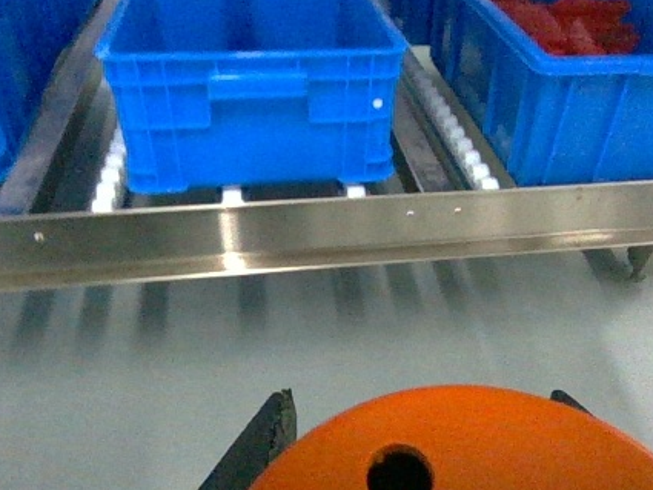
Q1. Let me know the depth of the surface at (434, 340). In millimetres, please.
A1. 976 mm.

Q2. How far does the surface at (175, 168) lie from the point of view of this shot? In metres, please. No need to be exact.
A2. 0.68 m.

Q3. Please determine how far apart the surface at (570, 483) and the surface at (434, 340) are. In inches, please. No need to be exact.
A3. 36 in.

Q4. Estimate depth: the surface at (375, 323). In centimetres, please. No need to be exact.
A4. 99 cm.

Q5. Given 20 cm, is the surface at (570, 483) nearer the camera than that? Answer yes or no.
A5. Yes.

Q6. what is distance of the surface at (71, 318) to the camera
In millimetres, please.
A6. 984 mm.

